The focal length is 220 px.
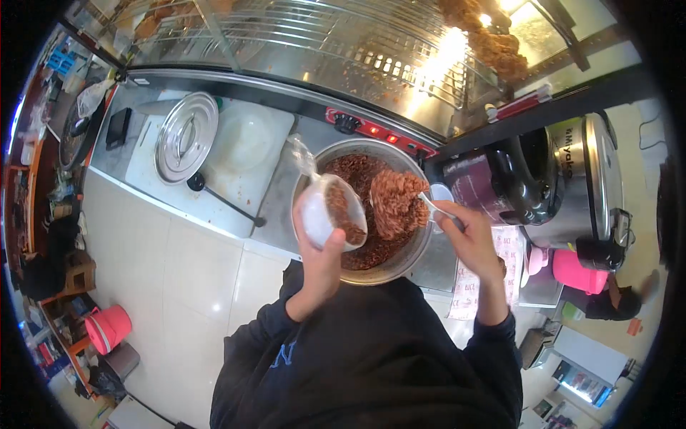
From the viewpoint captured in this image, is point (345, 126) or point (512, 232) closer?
point (345, 126)

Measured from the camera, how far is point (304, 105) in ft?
1.471

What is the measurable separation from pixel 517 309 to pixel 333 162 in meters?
0.695

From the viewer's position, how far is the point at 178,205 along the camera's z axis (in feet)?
1.353

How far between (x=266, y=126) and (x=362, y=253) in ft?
1.095

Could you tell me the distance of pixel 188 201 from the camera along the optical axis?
16.20 inches

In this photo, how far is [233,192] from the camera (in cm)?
42.4

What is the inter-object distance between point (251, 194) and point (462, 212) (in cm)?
38.4

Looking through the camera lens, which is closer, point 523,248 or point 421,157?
point 421,157

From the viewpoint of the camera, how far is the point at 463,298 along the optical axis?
1.557 feet

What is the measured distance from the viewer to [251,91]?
1.369 ft

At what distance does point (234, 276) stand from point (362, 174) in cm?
117.7

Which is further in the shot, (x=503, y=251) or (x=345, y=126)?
(x=503, y=251)

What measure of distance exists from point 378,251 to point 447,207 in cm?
19.9

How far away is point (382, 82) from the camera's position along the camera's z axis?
1.166 ft

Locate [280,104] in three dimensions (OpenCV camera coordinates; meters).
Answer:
(-0.128, -0.238, 0.432)

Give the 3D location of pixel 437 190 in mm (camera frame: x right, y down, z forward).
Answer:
(218, -50, 451)

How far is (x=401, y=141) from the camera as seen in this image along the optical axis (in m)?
0.421

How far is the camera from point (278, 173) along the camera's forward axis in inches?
17.57

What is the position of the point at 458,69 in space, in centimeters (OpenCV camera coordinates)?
(27.6, -33.0, 37.3)

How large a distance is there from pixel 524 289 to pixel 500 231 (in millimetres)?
258
